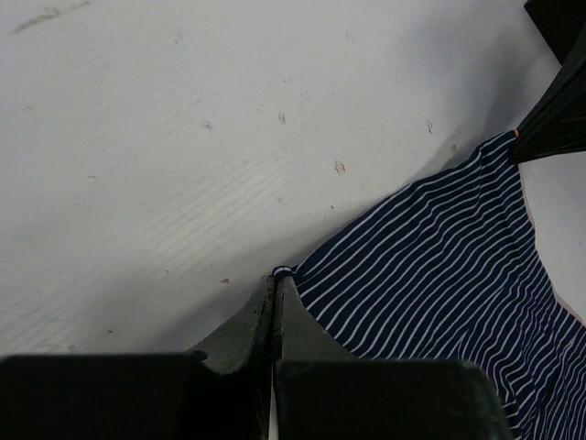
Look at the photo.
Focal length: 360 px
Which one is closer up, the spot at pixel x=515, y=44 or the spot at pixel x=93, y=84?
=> The spot at pixel x=93, y=84.
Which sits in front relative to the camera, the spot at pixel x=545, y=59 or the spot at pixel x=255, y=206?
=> The spot at pixel x=255, y=206.
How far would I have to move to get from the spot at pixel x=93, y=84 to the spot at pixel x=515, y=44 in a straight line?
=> 35.7 centimeters.
